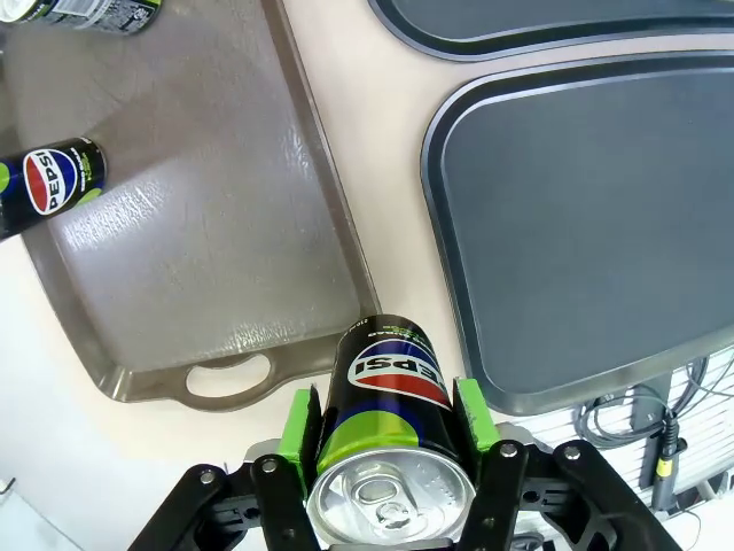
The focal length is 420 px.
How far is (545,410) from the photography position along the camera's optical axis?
330 millimetres

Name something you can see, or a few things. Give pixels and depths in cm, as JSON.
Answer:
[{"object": "black can", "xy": [396, 402], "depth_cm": 12.7}]

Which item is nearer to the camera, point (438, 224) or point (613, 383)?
point (438, 224)

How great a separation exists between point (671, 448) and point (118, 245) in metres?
0.788

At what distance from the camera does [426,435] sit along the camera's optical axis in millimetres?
113

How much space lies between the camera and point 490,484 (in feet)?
0.295

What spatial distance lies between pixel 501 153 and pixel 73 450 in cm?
61.7

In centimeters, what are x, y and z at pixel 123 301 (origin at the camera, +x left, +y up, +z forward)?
(21.0, -1.7, 31.7)

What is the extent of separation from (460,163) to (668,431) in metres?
0.573

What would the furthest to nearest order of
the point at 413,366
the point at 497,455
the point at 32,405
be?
the point at 32,405 → the point at 413,366 → the point at 497,455

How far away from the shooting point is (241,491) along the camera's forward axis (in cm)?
10.0

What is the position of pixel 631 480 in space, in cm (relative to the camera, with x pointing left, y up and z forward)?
(-48.9, -36.8, 59.5)

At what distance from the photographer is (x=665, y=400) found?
496 millimetres

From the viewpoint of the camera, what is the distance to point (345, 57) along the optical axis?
23.7cm

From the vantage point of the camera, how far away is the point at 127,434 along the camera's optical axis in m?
0.401

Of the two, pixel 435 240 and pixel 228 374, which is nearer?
pixel 435 240

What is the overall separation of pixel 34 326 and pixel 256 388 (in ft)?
0.915

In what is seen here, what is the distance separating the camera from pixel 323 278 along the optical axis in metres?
0.295
